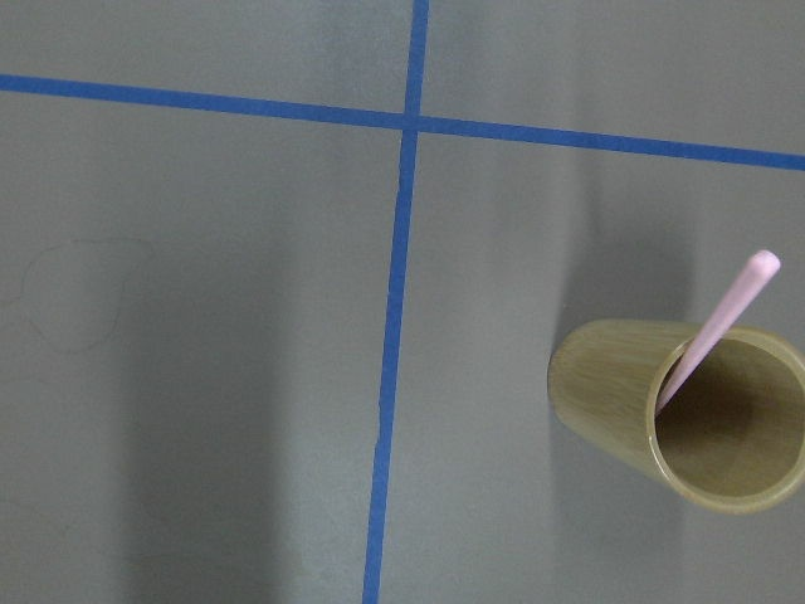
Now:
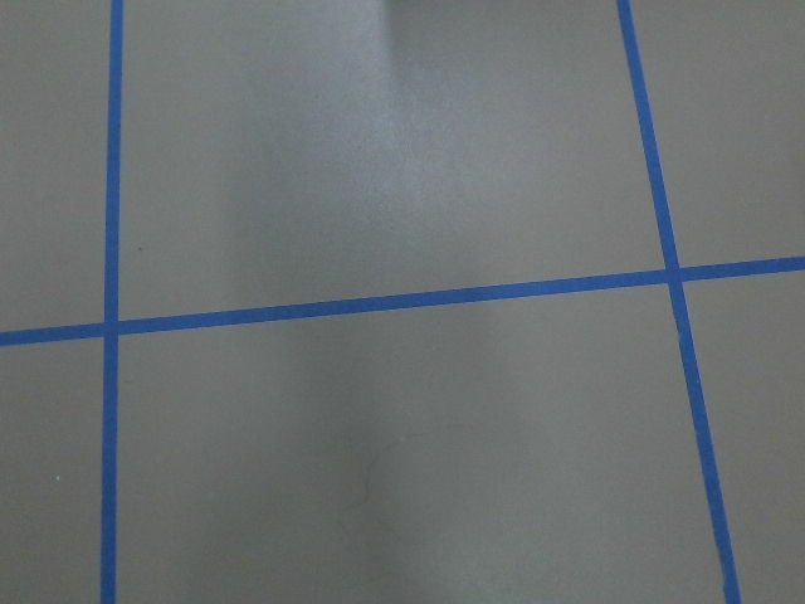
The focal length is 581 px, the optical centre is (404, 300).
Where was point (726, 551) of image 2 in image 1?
[387, 413]
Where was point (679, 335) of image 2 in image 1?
[399, 189]
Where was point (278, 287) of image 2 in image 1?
out of view
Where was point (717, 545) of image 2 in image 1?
[380, 406]
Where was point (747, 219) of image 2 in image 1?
[508, 77]
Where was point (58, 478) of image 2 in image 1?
out of view
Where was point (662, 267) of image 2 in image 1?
[402, 111]
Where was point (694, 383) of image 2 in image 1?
[401, 242]
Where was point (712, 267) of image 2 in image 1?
[454, 122]
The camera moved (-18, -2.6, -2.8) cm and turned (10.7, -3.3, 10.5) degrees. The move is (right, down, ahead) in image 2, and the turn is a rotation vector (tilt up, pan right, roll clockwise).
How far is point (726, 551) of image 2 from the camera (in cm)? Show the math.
In image 1: (387, 413)
Lens distortion: small
Without the rotation = (387, 413) rotated by (-10.7, 3.3, -10.5) degrees = (453, 529)
Shift in x = 453 - 726 = -273 px
Pixels from centre = 453 - 404 = 49 px
Depth = (focal length × move right - pixels from centre × move ahead) / shift = (581 × (-18) - 49 × (-2.8)) / (-273) = (-10458 - (-137.2)) / (-273) = -10320.8 / (-273) = 37.8 cm
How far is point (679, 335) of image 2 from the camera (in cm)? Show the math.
In image 1: (399, 189)
Lens distortion: small
Without the rotation = (399, 189) rotated by (-10.7, 3.3, -10.5) degrees = (422, 298)
Shift in x = 422 - 679 = -257 px
Pixels from centre = 422 - 404 = 18 px
Depth = (focal length × move right - pixels from centre × move ahead) / shift = (581 × (-18) - 18 × (-2.8)) / (-257) = (-10458 - (-50.4)) / (-257) = -10407.6 / (-257) = 40.5 cm
